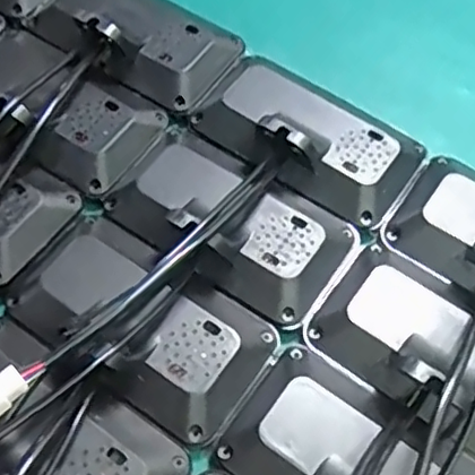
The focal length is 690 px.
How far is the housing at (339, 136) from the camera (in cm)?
48.6
